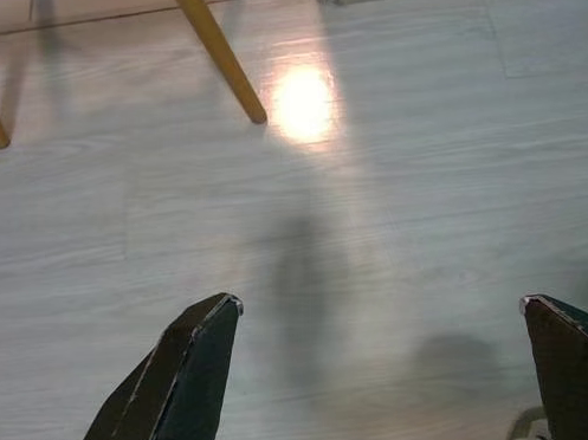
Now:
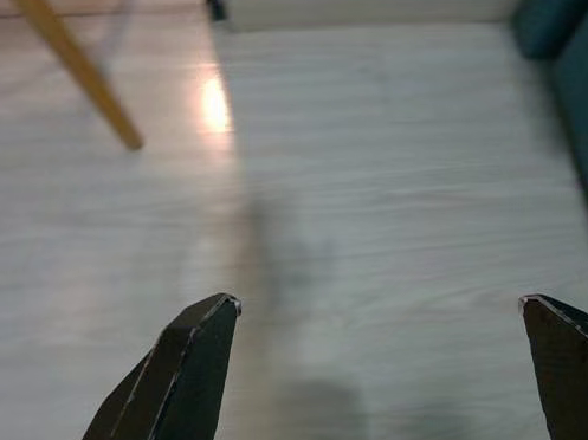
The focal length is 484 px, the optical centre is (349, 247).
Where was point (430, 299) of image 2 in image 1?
[565, 251]
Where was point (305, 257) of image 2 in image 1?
[431, 214]
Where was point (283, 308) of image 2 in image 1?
[413, 265]
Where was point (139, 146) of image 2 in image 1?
[262, 120]
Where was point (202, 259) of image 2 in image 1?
[331, 221]
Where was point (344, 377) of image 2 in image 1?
[481, 332]
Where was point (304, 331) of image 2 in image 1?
[436, 287]
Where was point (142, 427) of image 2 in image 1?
on the gripper
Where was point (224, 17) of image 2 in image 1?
out of view
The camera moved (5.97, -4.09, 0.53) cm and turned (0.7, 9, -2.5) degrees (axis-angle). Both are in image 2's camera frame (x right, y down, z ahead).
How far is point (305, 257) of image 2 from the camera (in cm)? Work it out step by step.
Same point in image 1: (431, 214)
Lens distortion: small
Without the rotation = (431, 214) rotated by (-0.7, -9, 2.5) degrees = (355, 222)
Shift in x = 355 - 305 = 50 px
Pixels from centre = 355 - 349 = 6 px
Depth = (focal length * move right - pixels from centre * move ahead) / shift = (484 * 5.97 - 6 * 0.53) / 50 = (2889.48 - 3.18) / 50 = 2886.3 / 50 = 57.7 cm
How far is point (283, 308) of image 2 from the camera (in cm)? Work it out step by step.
Same point in image 1: (413, 265)
Lens distortion: small
Without the rotation = (413, 265) rotated by (-0.7, -9, 2.5) degrees = (336, 272)
Shift in x = 336 - 283 = 53 px
Pixels from centre = 336 - 349 = -13 px
Depth = (focal length * move right - pixels from centre * move ahead) / shift = (484 * 5.97 - (-13) * 0.53) / 53 = (2889.48 - (-6.89)) / 53 = 2896.37 / 53 = 54.6 cm
